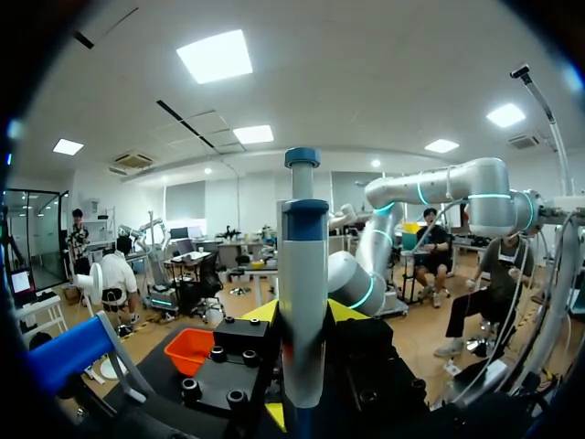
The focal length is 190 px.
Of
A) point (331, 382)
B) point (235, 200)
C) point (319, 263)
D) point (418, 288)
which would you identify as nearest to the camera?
point (319, 263)

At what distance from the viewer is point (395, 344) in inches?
56.97

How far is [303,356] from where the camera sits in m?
0.083

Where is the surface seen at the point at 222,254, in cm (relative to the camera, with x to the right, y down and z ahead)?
(-170.3, 55.4, 392.6)

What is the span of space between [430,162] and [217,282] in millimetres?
5207

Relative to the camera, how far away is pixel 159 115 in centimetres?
166.6

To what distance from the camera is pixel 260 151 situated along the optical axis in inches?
142.19

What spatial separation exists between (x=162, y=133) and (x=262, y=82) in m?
1.779

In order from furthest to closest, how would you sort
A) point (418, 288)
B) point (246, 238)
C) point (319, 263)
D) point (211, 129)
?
point (246, 238) > point (418, 288) > point (211, 129) > point (319, 263)

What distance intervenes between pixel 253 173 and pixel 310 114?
3.063 meters

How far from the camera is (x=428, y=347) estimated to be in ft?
4.144

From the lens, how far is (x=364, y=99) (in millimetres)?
1932

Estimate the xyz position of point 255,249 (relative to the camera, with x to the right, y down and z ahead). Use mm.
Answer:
(-972, 427, 4008)

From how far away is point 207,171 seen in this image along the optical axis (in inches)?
167.51

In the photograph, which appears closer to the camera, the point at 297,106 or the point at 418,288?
the point at 297,106

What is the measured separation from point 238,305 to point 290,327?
283.7cm

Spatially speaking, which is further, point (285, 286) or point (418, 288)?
point (418, 288)

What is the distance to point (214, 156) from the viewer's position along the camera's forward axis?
3.557m

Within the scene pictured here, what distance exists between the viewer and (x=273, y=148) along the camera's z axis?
3636mm

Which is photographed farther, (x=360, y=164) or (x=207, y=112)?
(x=360, y=164)

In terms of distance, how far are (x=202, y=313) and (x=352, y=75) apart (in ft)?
10.845

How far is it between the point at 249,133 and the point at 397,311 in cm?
326.3

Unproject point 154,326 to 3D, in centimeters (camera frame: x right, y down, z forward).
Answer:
(-178.5, 119.2, 163.1)
